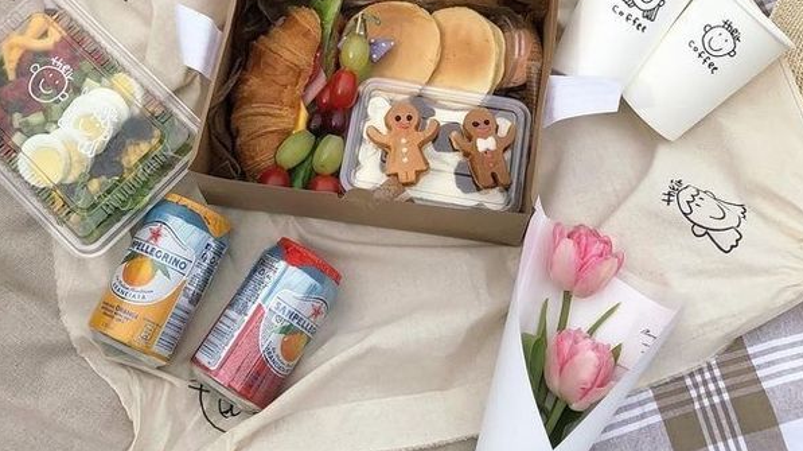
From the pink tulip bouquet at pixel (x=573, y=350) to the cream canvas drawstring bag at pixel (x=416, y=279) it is 15.0 cm.
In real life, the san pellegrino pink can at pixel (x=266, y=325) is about 11.7 cm long.
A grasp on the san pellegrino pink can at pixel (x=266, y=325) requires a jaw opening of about 6.1 cm.
